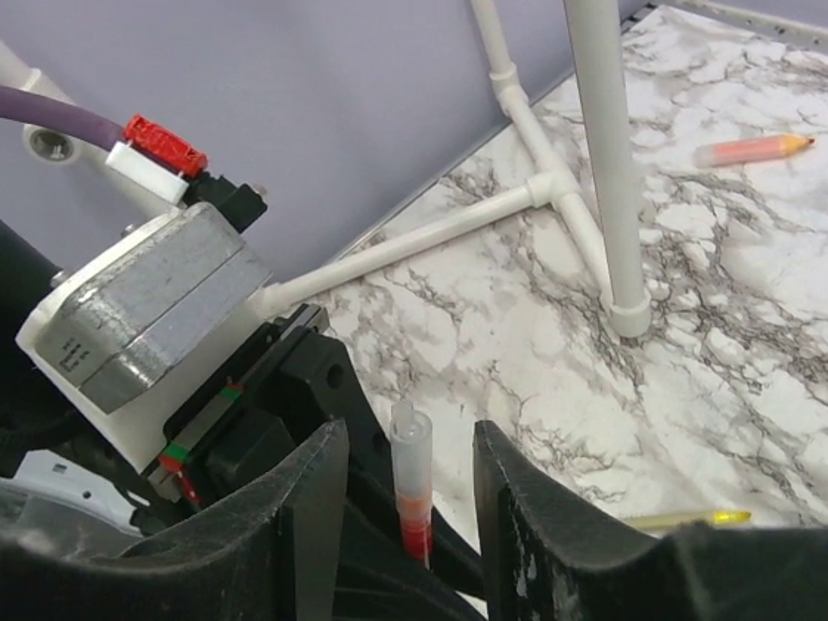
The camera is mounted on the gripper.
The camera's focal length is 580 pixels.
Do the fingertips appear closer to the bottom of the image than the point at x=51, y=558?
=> no
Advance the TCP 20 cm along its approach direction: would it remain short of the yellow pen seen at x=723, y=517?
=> no
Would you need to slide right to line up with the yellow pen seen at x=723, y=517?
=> yes
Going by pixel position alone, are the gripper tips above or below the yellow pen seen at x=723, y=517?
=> above
